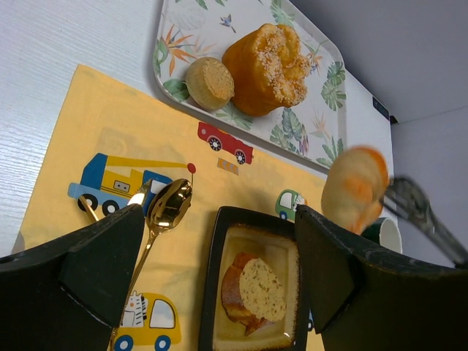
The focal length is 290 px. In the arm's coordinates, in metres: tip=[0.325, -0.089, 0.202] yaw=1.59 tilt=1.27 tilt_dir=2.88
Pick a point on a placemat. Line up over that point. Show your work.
Placemat: at (118, 137)
Spot straight below the gripper: (98, 233)
Offset right in the image ≈ 0.005 m
Offset up in the image ≈ 0.104 m
Image right, in the arm's axes = (cos(yaw), sin(yaw)) = (cos(1.59), sin(1.59)) = (-0.019, 1.000)
Image up, in the arm's axes = (-sin(yaw), cos(yaw)) = (-1.000, -0.019)
Move = offset right × image right + offset up × image up = 0.005 × (-0.019, 1.000) + 0.104 × (-1.000, -0.019) = (-0.104, 0.003) m
New position = tip + move = (0.325, -0.089) + (-0.104, 0.003) = (0.221, -0.086) m
Length of the move = √((-0.104)² + 0.003²) = 0.104 m
Lined up before the move (within 0.02 m)? 0.104 ≥ 0.02, so no
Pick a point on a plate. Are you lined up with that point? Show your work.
Plate: at (264, 235)
Spot straight below the gripper: (98, 233)
Offset right in the image ≈ 0.220 m
Offset up in the image ≈ 0.010 m
Image right, in the arm's axes = (cos(yaw), sin(yaw)) = (cos(1.59), sin(1.59)) = (-0.019, 1.000)
Image up, in the arm's axes = (-sin(yaw), cos(yaw)) = (-1.000, -0.019)
Move = offset right × image right + offset up × image up = 0.220 × (-0.019, 1.000) + 0.010 × (-1.000, -0.019) = (-0.014, 0.220) m
New position = tip + move = (0.325, -0.089) + (-0.014, 0.220) = (0.311, 0.131) m
Length of the move = √((-0.014)² + 0.220²) = 0.220 m
Lined up (within 0.02 m)? 0.220 ≥ 0.02, so no
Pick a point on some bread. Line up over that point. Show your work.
Bread: at (356, 183)
Spot straight below the gripper: (98, 233)
Offset right in the image ≈ 0.186 m
Offset up in the image ≈ 0.050 m
Image right, in the arm's axes = (cos(yaw), sin(yaw)) = (cos(1.59), sin(1.59)) = (-0.019, 1.000)
Image up, in the arm's axes = (-sin(yaw), cos(yaw)) = (-1.000, -0.019)
Move = offset right × image right + offset up × image up = 0.186 × (-0.019, 1.000) + 0.050 × (-1.000, -0.019) = (-0.054, 0.185) m
New position = tip + move = (0.325, -0.089) + (-0.054, 0.185) = (0.271, 0.096) m
Length of the move = √((-0.054)² + 0.185²) = 0.193 m
Lined up before the move (within 0.02 m)? 0.193 ≥ 0.02, so no
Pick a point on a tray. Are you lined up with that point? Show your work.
Tray: at (197, 28)
Spot straight below the gripper: (98, 233)
Offset right in the image ≈ 0.092 m
Offset up in the image ≈ 0.291 m
Image right, in the arm's axes = (cos(yaw), sin(yaw)) = (cos(1.59), sin(1.59)) = (-0.019, 1.000)
Image up, in the arm's axes = (-sin(yaw), cos(yaw)) = (-1.000, -0.019)
Move = offset right × image right + offset up × image up = 0.092 × (-0.019, 1.000) + 0.291 × (-1.000, -0.019) = (-0.293, 0.086) m
New position = tip + move = (0.325, -0.089) + (-0.293, 0.086) = (0.032, -0.003) m
Length of the move = √((-0.293)² + 0.086²) = 0.305 m
Lined up (within 0.02 m)? 0.305 ≥ 0.02, so no
